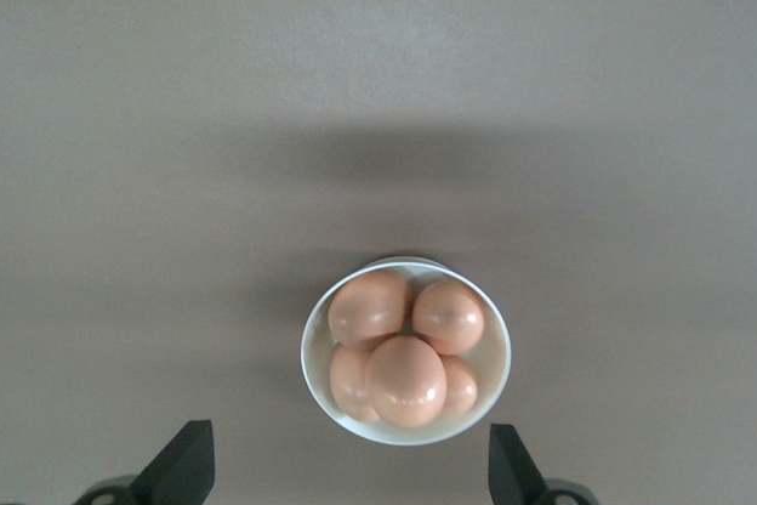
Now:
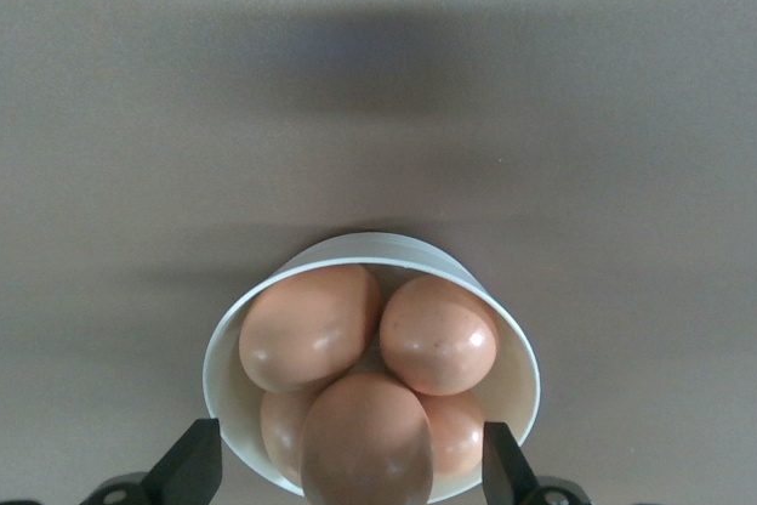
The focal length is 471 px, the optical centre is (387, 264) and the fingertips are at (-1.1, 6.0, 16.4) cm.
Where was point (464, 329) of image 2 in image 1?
[465, 309]
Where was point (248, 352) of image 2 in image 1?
[335, 319]
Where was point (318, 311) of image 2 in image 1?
[377, 296]
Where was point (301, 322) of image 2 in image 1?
[367, 302]
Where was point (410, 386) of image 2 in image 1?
[431, 345]
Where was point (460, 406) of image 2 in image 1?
[460, 364]
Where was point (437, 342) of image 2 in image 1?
[449, 316]
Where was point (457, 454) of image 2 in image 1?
[457, 398]
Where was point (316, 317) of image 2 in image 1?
[376, 299]
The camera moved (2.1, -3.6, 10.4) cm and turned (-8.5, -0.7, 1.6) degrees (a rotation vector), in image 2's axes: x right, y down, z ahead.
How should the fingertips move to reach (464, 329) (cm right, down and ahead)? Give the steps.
In image 1: (465, 309)
Lens distortion: small
With the camera's turn undone = (465, 309) rotated by (8.5, 0.7, -1.6) degrees = (471, 237)
Disparity in y = 237 - 329 = -92 px
Pixels from centre = 237 - 264 = -27 px
Depth = (focal length * move down - pixels from centre * move ahead) / disparity = (471 * (-3.6) - (-27) * 10.4) / (-92) = (-1695.6 - (-280.8)) / (-92) = -1414.8 / (-92) = 15.4 cm
Right of the camera = (x - centre x) * depth / focal length = (464 - 387) * 15.4 / 471 = 2.5 cm
Down from the camera = (y - centre y) * depth / focal length = (329 - 264) * 15.4 / 471 = 2.1 cm
From the fingertips = (right, down, depth) - fingertips = (2.5, 2.1, 15.4) - (-1.1, 6.0, 16.4) = (3.6, -3.9, -1.0) cm
Between the fingers? no
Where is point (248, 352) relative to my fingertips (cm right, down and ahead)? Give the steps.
In image 1: (335, 319)
Lens distortion: small
With the camera's turn undone = (335, 319) rotated by (8.5, 0.7, -1.6) degrees = (342, 250)
Disparity in y = 250 - 352 = -102 px
Pixels from centre = 250 - 264 = -14 px
Depth = (focal length * move down - pixels from centre * move ahead) / disparity = (471 * (-3.6) - (-14) * 10.4) / (-102) = (-1695.6 - (-145.6)) / (-102) = -1550 / (-102) = 15.2 cm
Right of the camera = (x - centre x) * depth / focal length = (248 - 387) * 15.2 / 471 = -4.5 cm
Down from the camera = (y - centre y) * depth / focal length = (352 - 264) * 15.2 / 471 = 2.8 cm
From the fingertips = (right, down, depth) - fingertips = (-4.5, 2.8, 15.2) - (-1.1, 6.0, 16.4) = (-3.4, -3.2, -1.2) cm
Between the fingers? no
